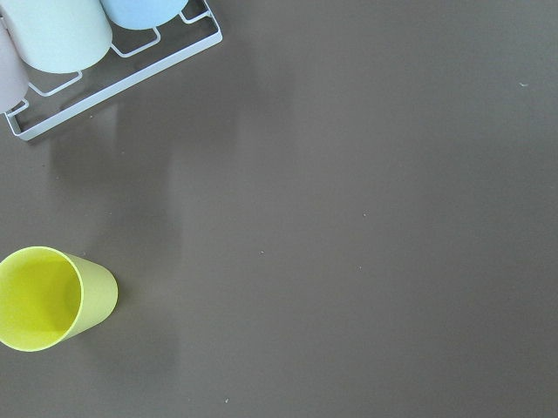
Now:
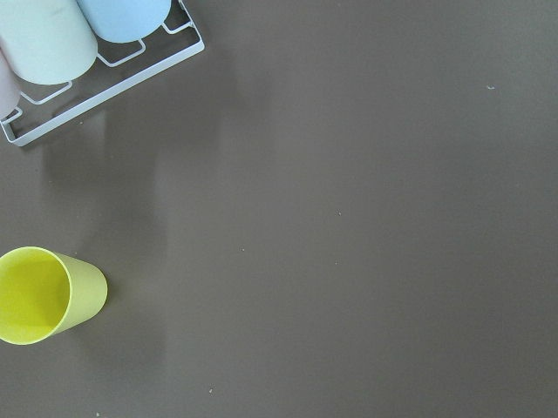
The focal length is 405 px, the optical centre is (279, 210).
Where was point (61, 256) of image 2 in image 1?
[70, 256]
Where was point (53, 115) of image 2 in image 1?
[61, 108]
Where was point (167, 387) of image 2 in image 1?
[181, 397]
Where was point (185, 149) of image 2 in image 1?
[201, 145]
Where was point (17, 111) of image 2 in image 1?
[24, 102]
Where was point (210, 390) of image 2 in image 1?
[226, 401]
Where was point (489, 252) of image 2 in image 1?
[523, 258]
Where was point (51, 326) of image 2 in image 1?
[60, 332]
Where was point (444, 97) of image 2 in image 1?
[475, 93]
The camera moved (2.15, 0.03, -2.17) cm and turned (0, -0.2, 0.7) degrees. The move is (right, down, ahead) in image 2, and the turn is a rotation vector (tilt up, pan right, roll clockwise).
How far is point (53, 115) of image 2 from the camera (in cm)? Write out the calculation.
In image 1: (61, 108)
Lens distortion: small
With the camera's turn undone = (61, 108) rotated by (0, 0.2, -0.7) degrees = (62, 111)
Disparity in x = 62 − 53 = 9 px, too small to triangulate
Estimated depth ≈ 43.4 cm
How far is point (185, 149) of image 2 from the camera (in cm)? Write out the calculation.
In image 1: (201, 145)
Lens distortion: small
With the camera's turn undone = (201, 145) rotated by (0, 0.2, -0.7) degrees = (202, 146)
Disparity in x = 202 − 185 = 17 px
Pixels from centre = 202 − 279 = -77 px
Depth = (focal length × move right − pixels from centre × move ahead) ÷ disparity = (405 × 2.15 − (-77) × (-2.17)) ÷ 17 = (870.75 − 167.09) ÷ 17 = 703.66 ÷ 17 = 41.4 cm
